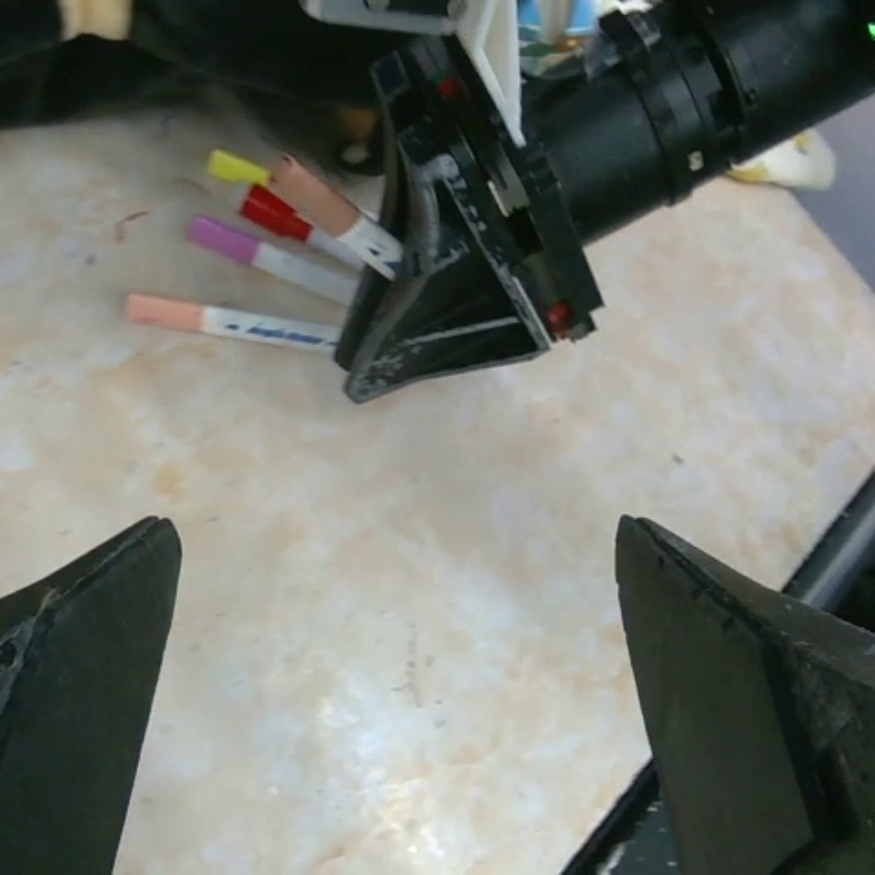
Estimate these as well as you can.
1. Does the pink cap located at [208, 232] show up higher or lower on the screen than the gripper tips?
The pink cap located at [208, 232] is higher in the 2D image.
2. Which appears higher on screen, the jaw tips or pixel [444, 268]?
Pixel [444, 268] is higher in the image.
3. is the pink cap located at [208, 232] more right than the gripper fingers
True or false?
False.
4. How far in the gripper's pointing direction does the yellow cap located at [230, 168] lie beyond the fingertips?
The yellow cap located at [230, 168]: 24.8 centimetres.
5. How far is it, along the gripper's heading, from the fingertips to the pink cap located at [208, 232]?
20.9 centimetres or so.
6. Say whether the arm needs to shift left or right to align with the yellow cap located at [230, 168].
Left, I think.
